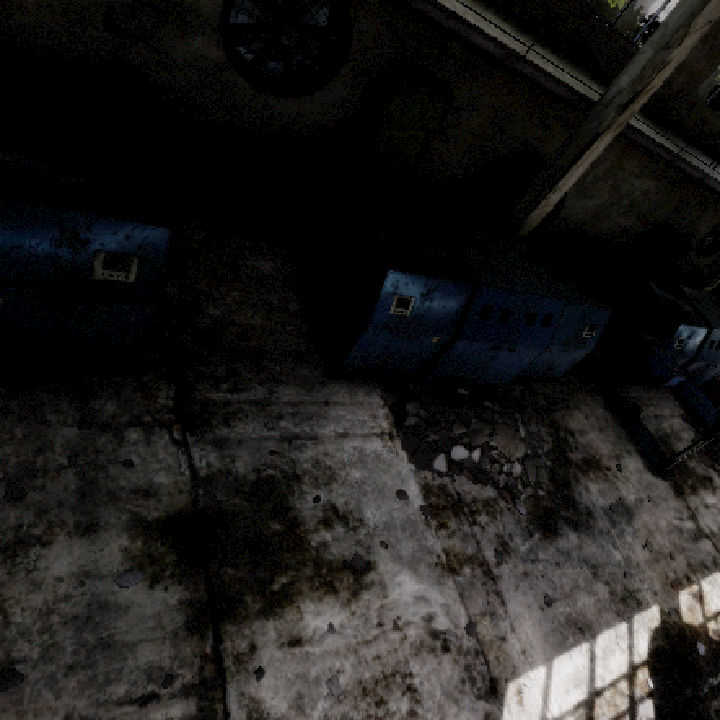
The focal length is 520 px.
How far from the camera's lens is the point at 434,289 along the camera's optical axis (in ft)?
22.5

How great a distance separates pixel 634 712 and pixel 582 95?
912cm

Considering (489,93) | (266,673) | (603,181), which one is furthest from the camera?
(603,181)

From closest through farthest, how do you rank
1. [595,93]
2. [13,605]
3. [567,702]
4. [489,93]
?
1. [13,605]
2. [567,702]
3. [595,93]
4. [489,93]

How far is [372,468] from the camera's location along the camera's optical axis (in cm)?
666

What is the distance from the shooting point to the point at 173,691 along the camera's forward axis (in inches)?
175

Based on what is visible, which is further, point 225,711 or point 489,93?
point 489,93

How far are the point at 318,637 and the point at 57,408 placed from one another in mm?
3311

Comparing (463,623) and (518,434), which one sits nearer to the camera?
(463,623)

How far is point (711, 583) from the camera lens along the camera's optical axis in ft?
27.6

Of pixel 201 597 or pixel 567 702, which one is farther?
pixel 567 702

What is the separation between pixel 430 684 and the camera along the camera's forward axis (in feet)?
17.5

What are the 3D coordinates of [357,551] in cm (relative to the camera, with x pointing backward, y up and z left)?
(-587, -209, -2)

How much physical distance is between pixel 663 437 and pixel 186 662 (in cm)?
1020

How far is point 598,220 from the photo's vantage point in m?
15.5

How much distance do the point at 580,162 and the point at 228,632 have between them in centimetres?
891

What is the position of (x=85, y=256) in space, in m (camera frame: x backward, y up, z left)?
(-4.83, 0.91, 2.34)

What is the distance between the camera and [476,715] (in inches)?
210

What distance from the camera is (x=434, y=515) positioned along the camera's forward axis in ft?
21.8

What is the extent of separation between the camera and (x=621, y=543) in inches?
314

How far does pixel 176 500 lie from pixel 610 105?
346 inches

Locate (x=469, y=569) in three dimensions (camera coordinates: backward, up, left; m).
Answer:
(-6.38, -2.56, -1.39)

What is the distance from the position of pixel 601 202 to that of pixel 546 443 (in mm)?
9667
